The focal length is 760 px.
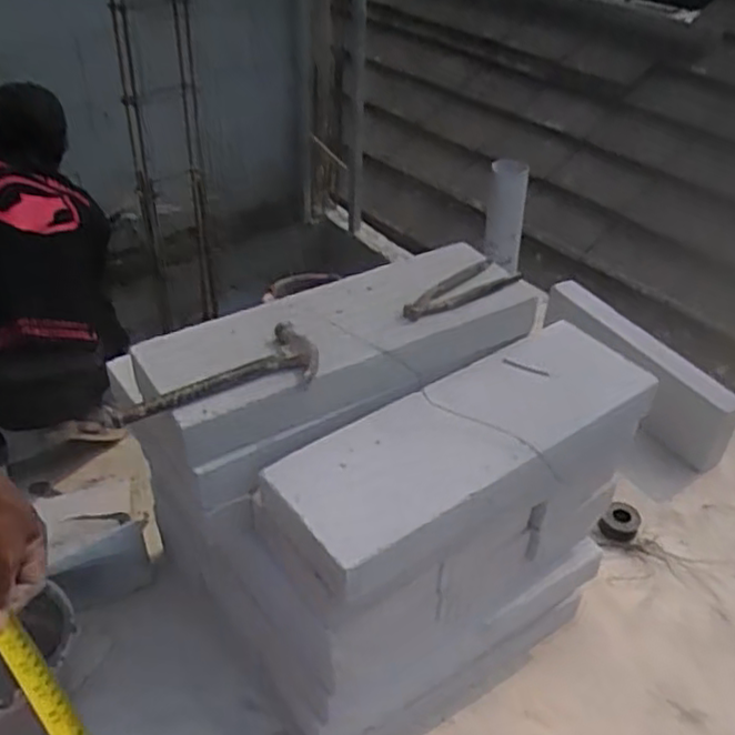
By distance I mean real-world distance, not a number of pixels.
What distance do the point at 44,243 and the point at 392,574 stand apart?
127.2 cm

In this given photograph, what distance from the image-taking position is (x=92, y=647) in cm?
143.1

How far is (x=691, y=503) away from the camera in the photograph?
1746 millimetres

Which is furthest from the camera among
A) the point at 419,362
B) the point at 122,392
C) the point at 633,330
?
the point at 633,330

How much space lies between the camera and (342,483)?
989mm

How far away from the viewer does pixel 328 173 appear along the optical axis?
2.903 m

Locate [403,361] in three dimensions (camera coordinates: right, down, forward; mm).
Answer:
(52, -9, 1097)

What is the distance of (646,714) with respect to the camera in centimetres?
136.9

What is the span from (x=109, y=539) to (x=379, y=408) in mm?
759

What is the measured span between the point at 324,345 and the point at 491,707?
76.1cm

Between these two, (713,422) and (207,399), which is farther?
(713,422)

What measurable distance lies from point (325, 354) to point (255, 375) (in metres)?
0.107

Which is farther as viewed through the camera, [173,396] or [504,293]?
[504,293]

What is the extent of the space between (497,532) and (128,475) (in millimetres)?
1007

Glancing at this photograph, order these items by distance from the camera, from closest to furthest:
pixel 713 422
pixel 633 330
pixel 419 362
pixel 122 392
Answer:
pixel 419 362
pixel 122 392
pixel 713 422
pixel 633 330

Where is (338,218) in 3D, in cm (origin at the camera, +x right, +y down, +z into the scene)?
(-11.3, -57.5, 292.8)

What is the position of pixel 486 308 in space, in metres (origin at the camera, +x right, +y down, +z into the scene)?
(0.185, -0.092, 1.175)

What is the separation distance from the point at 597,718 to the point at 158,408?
38.23 inches

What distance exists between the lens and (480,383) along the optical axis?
3.756 ft

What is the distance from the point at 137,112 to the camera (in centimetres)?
157.9

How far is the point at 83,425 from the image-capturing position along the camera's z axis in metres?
1.766

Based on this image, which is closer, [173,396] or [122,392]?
[173,396]

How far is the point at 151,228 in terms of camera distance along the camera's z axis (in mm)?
2438
